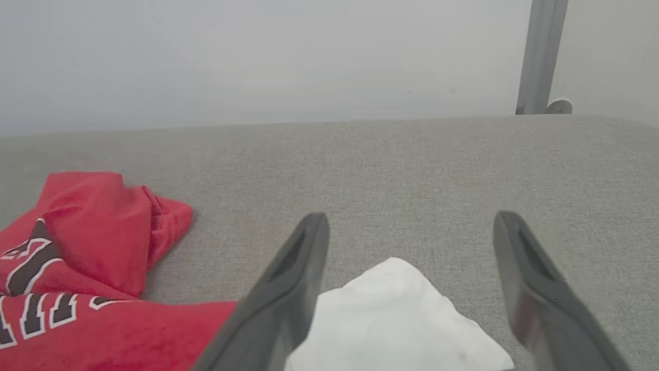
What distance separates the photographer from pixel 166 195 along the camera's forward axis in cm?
39.3

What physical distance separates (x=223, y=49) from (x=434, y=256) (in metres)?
0.44

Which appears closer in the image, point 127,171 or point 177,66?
point 127,171

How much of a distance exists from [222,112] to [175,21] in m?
0.14

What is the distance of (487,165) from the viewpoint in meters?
0.36

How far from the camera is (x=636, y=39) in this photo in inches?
19.75

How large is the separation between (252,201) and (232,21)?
11.92 inches

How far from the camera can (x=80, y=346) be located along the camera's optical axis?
0.773 ft

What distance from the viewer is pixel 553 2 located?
19.13 inches

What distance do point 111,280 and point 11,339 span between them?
0.06 metres

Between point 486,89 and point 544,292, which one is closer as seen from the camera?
point 544,292

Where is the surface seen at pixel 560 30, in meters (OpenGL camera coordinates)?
(0.323, 0.217, -0.508)

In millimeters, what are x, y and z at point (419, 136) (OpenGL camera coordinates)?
(93, 50, -411)

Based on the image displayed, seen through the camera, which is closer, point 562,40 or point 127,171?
point 127,171

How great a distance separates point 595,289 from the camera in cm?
25.1

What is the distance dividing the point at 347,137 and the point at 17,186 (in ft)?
1.11

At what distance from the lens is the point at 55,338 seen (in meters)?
0.24

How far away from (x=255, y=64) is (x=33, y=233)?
1.216 feet

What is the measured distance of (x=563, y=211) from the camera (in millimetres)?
306

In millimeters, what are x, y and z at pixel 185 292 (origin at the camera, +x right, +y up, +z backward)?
(-99, -74, -308)

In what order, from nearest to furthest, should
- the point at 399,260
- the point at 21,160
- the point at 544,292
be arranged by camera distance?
the point at 544,292, the point at 399,260, the point at 21,160

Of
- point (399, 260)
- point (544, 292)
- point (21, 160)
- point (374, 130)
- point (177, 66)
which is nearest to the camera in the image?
point (544, 292)

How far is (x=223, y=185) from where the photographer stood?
39.2 centimetres
